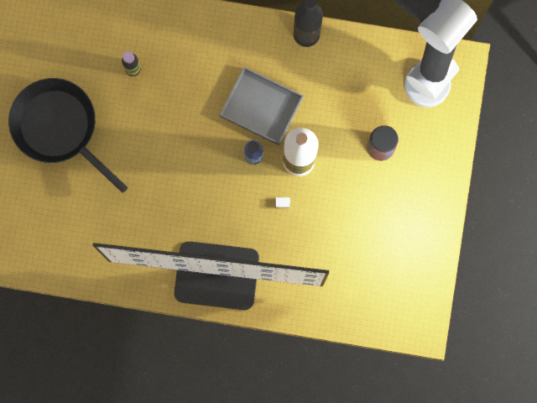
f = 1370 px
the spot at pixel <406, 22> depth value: 4.4 m
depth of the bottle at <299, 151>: 3.5 m
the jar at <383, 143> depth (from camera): 3.7 m
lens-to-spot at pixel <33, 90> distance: 3.8 m
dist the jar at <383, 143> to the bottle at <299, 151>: 0.3 m
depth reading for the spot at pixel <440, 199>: 3.8 m
